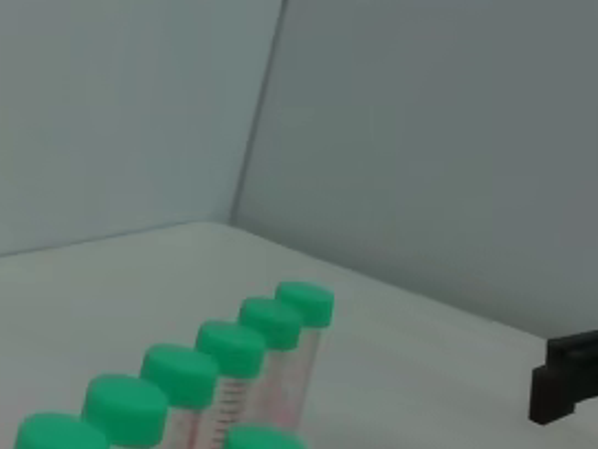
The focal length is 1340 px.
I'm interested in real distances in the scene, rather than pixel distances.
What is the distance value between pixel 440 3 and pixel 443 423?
352mm

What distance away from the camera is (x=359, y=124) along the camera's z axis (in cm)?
99.8

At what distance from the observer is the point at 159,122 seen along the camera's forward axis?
0.897 m

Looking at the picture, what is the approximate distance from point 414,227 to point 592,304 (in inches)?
5.35

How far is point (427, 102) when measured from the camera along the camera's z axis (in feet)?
3.209

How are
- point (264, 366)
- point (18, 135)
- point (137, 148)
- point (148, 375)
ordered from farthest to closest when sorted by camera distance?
point (137, 148) > point (18, 135) > point (264, 366) > point (148, 375)

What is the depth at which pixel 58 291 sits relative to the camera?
77.0 centimetres

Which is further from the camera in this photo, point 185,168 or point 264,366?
point 185,168

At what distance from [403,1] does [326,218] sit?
0.563ft

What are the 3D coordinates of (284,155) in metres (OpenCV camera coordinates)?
(-0.011, -0.053, 1.021)

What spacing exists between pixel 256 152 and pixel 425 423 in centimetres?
35.7

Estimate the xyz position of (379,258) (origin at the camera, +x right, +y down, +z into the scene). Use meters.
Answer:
(0.060, 0.026, 1.007)

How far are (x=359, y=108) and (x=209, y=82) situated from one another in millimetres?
123

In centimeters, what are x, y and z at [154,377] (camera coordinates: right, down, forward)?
(-4.0, 4.3, 37.0)

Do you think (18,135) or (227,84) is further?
(227,84)

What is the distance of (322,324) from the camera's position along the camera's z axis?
18.38 inches

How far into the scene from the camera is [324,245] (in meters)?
1.021

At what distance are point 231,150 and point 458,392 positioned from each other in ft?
0.983

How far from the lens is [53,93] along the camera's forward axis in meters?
0.778

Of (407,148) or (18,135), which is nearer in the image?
(18,135)

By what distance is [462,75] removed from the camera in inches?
38.06

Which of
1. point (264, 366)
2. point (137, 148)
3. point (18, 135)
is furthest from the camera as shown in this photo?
point (137, 148)

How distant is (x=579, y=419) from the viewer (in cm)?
80.9
